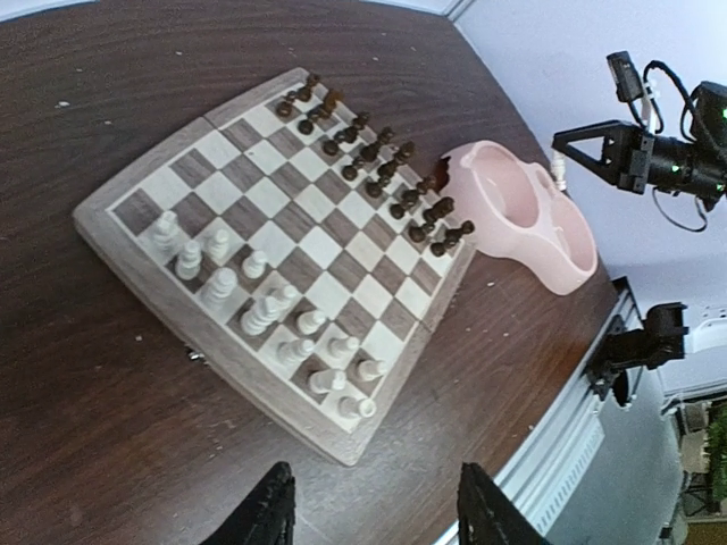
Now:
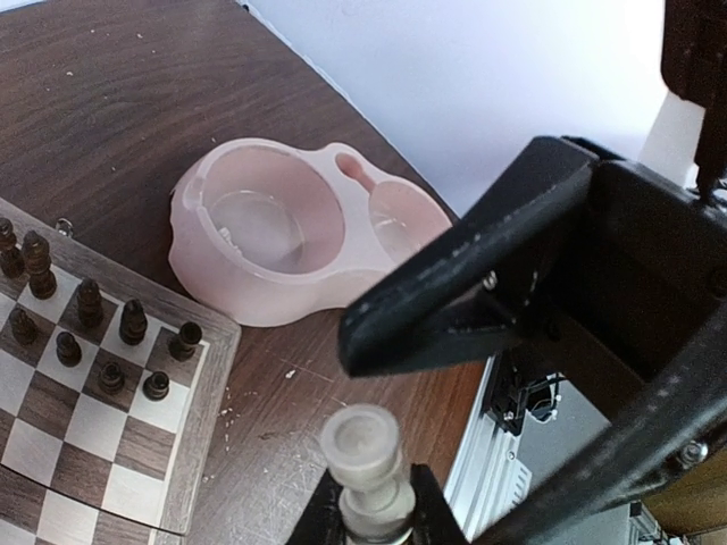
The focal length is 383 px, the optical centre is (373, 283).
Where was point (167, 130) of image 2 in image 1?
[437, 119]
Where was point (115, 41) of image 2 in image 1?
[398, 47]
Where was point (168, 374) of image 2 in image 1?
[444, 246]
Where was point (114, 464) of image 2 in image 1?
[408, 277]
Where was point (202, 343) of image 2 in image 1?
[461, 240]
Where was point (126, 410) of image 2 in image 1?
[420, 253]
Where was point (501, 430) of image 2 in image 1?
[592, 392]
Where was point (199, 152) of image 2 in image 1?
[455, 140]
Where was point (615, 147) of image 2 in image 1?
[715, 218]
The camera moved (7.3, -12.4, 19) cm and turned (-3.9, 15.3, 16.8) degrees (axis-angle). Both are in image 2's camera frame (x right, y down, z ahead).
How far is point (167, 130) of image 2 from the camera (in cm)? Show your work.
In image 1: (437, 119)
Lens distortion: too large to triangulate
Depth by eye: about 30.3 cm
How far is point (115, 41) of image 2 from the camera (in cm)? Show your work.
In image 1: (398, 47)
Lens distortion: too large to triangulate
Depth by eye: about 29.9 cm
